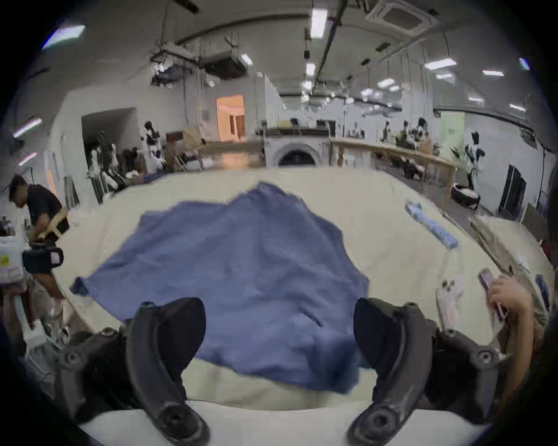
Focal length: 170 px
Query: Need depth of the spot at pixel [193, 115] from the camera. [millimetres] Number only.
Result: 4693
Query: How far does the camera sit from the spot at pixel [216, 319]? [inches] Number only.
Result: 8.3
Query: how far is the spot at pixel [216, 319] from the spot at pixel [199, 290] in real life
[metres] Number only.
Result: 0.069
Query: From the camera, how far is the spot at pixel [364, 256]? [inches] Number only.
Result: 12.5
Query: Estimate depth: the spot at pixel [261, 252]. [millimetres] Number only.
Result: 329
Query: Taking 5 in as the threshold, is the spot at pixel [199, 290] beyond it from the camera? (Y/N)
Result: Y.
